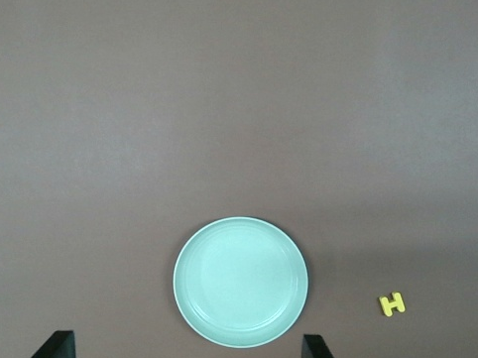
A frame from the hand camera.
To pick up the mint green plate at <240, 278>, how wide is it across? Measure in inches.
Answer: 7.8 inches.
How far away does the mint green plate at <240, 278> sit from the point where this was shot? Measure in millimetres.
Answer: 590 millimetres.
